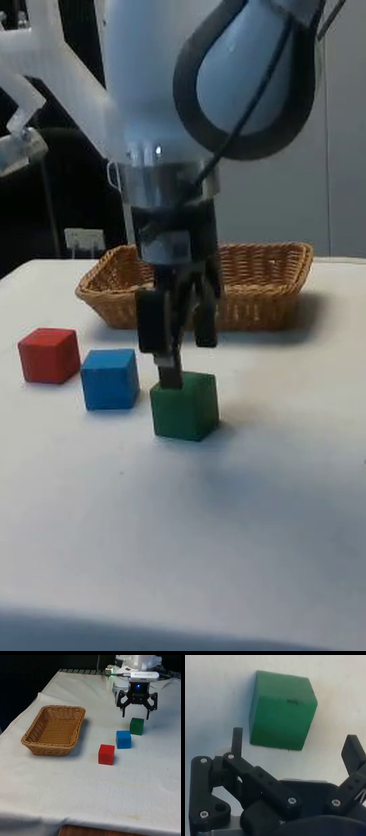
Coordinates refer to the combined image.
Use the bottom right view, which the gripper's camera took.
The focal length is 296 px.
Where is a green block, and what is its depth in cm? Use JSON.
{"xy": [281, 709], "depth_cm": 24.8}
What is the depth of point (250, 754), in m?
0.342
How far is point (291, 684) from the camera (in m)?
0.264
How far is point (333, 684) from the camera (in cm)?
28.9
